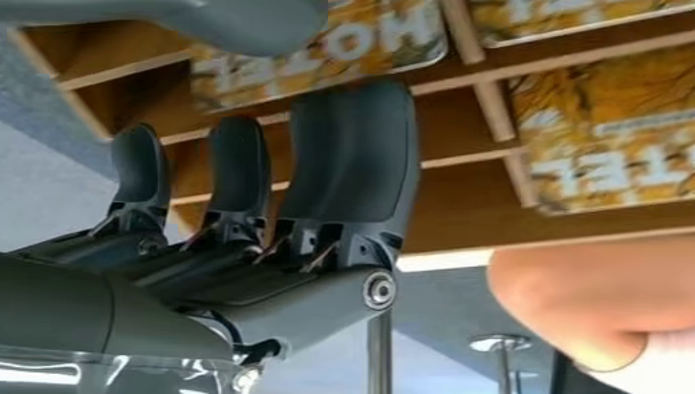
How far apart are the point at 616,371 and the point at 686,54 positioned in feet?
1.177

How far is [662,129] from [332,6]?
0.081 m

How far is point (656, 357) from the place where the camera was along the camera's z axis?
0.433 metres

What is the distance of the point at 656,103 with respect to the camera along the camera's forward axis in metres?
0.138

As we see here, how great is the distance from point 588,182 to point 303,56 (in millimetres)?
73

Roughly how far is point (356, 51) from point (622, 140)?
0.219 ft

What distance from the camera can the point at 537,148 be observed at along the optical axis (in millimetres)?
144

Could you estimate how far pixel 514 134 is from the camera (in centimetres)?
14.8

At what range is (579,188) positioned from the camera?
14.0 cm

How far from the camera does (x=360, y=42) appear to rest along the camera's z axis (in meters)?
0.125

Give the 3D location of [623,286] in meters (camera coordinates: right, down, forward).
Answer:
(0.191, 0.062, 0.412)

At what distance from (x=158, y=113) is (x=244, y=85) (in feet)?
0.149

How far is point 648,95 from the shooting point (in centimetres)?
13.9

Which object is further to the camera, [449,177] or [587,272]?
[587,272]

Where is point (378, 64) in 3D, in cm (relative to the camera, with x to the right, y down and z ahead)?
(0.6, -2.8, 12.3)

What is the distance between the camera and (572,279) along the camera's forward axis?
0.408 meters

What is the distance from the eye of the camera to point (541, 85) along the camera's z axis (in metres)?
0.147

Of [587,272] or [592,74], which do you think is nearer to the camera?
[592,74]

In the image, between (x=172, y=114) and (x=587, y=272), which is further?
(x=587, y=272)

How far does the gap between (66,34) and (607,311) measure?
0.387 meters

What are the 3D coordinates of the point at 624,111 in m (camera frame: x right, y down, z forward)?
(0.066, -0.020, 0.140)
